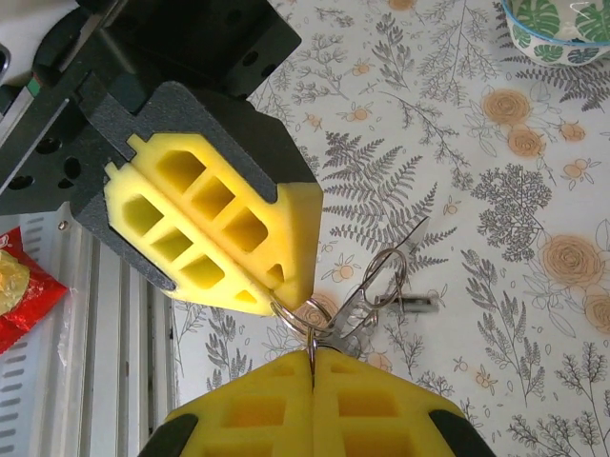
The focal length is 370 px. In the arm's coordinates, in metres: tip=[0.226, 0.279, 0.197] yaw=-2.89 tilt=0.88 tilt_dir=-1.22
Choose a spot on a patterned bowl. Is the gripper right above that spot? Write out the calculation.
Patterned bowl: pixel (562, 42)
Where the gripper would land: (343, 388)
Offset right in the picture: about 0.187 m
Offset up in the picture: about 0.242 m
Picture right, in the arm's axes = (cos(yaw), sin(yaw)) = (cos(-2.89), sin(-2.89)) = (-0.969, -0.249)
Picture up, in the arm's axes = (-sin(yaw), cos(yaw)) = (0.249, -0.969)
Move = offset right * picture right + offset up * picture up = 0.187 * (-0.969, -0.249) + 0.242 * (0.249, -0.969) = (-0.121, -0.281) m
Target = tip + move = (0.226, 0.279) + (-0.121, -0.281) = (0.105, -0.002) m
Length of the move = sqrt((-0.121)^2 + (-0.281)^2) = 0.306 m
Lined up (within 0.02 m)? 0.306 >= 0.02, so no
